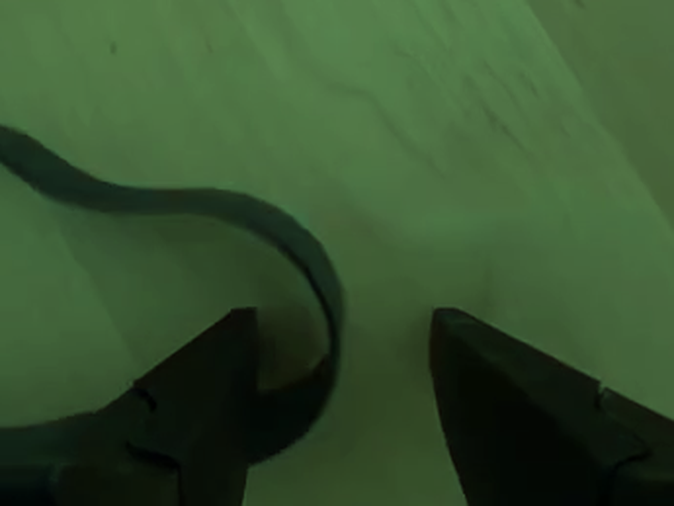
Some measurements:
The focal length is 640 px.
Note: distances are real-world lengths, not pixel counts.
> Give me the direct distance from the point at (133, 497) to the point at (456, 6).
approx 4.0in
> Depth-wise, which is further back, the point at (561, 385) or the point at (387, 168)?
The point at (387, 168) is further.
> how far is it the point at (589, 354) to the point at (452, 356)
My estimate is 1.3in.
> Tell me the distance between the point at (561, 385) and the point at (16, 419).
It comes to 3.5in.
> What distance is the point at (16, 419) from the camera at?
I'd say 4.2in.
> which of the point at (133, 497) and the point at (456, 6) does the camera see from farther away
My answer is the point at (456, 6).
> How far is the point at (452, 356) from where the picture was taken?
The depth is 3.8in.
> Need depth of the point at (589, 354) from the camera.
Its depth is about 4.6in.
